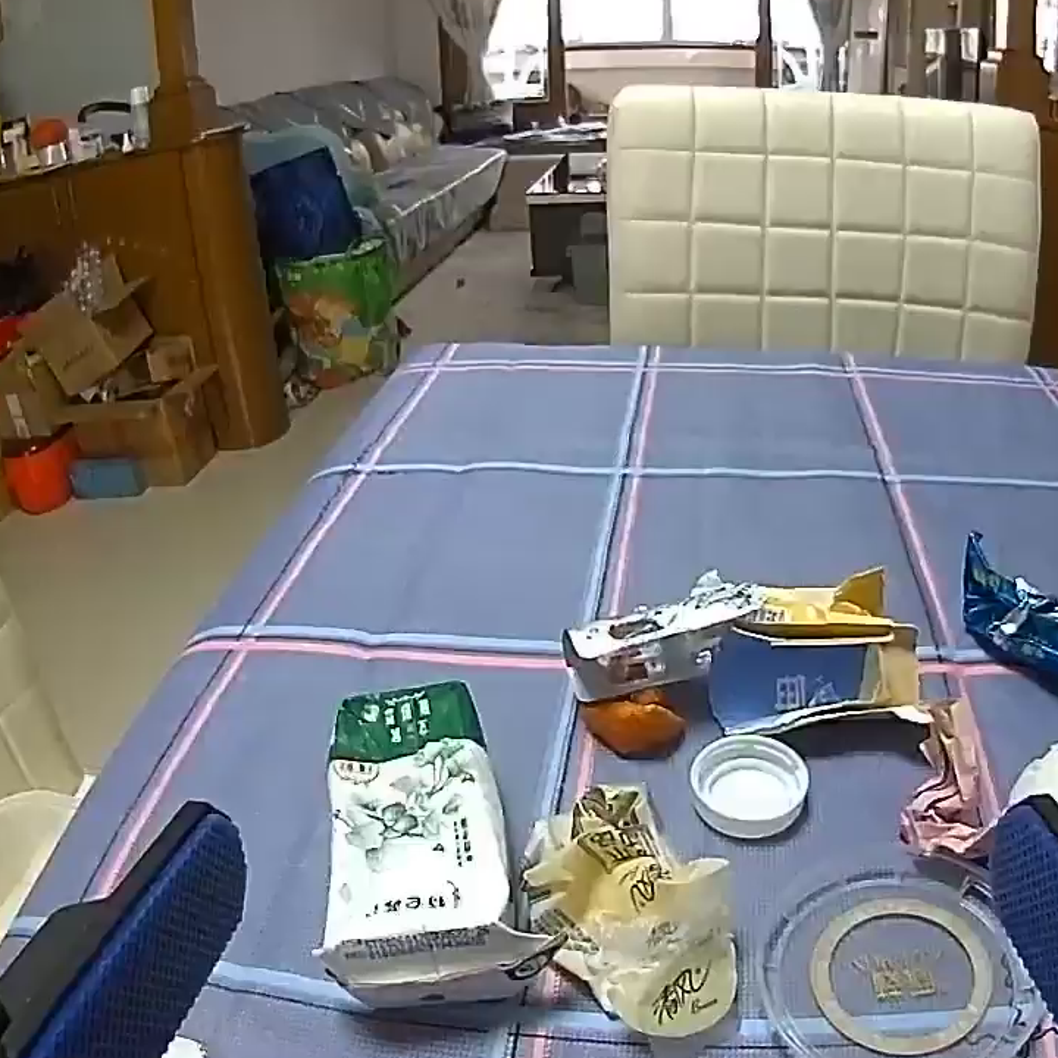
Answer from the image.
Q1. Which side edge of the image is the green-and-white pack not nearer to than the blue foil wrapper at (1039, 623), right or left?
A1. right

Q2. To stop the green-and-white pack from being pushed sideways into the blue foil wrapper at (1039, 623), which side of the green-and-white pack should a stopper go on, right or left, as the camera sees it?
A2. right

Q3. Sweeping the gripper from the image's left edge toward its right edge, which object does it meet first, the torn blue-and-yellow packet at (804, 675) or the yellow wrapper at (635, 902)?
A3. the yellow wrapper

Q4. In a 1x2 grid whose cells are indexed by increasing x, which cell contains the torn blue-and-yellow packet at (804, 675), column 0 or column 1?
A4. column 1

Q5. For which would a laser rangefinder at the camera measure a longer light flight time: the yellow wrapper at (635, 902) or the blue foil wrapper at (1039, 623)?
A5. the blue foil wrapper

